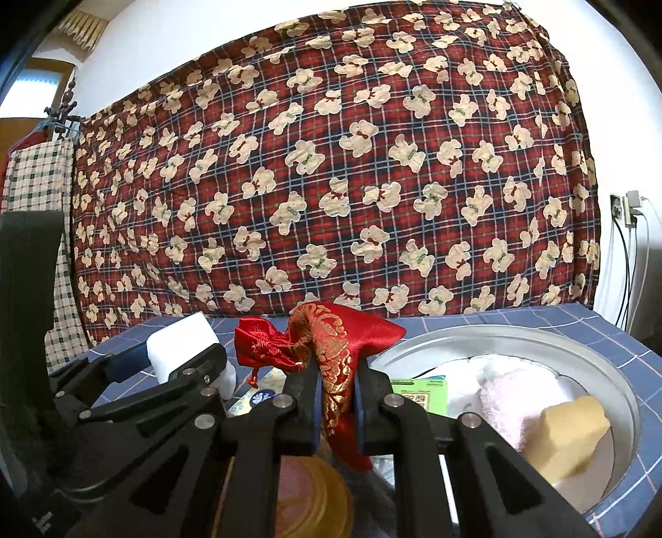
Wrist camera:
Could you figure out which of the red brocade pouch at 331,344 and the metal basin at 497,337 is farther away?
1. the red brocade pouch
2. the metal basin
2.
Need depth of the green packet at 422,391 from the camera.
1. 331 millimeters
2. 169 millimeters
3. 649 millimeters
2.
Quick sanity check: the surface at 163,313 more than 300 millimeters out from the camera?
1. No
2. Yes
2.
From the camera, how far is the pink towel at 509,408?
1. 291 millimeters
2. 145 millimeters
2.
